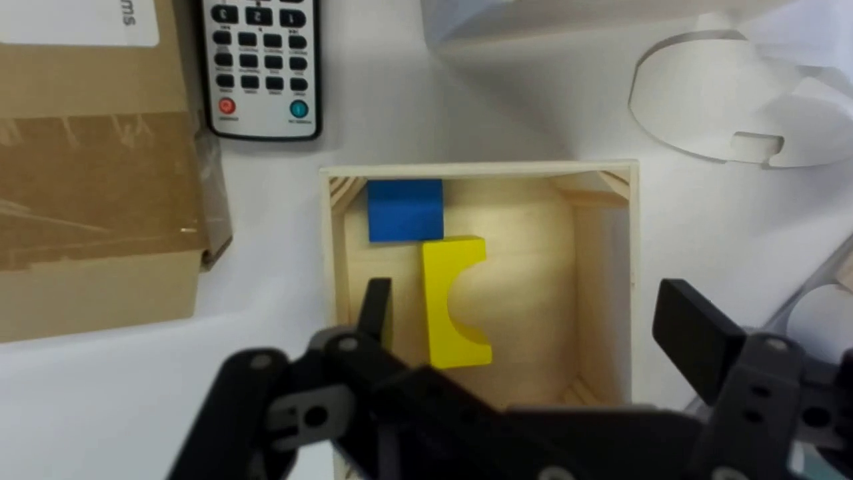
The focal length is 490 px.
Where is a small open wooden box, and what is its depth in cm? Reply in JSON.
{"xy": [628, 270], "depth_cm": 21.2}
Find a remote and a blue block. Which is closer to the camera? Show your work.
Remote: pixel (262, 67), depth ≈ 21.1 cm
Blue block: pixel (406, 210), depth ≈ 23.3 cm
Compare the depths: 21.1 < 23.3
Answer: remote
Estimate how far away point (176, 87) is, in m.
0.183
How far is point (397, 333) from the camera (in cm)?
26.2
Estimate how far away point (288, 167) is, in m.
0.242
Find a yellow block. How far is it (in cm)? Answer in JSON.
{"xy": [436, 300], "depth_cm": 23.1}
